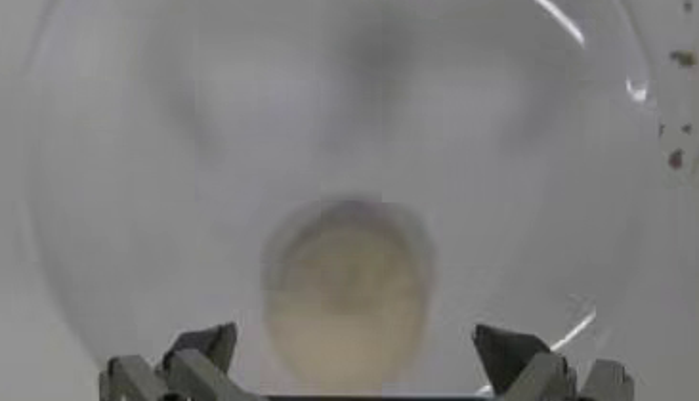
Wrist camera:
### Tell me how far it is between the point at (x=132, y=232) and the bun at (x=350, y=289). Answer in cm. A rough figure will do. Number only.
11

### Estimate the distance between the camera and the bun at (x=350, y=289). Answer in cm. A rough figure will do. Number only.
33

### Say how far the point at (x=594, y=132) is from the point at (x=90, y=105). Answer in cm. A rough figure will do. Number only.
26

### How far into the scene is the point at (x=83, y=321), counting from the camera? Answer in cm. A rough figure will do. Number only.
30

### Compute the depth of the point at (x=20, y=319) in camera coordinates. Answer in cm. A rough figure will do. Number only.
31

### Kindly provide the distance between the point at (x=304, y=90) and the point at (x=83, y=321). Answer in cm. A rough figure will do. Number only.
16

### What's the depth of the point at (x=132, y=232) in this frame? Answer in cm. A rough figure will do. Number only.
31

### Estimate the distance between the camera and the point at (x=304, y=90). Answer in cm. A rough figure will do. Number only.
32

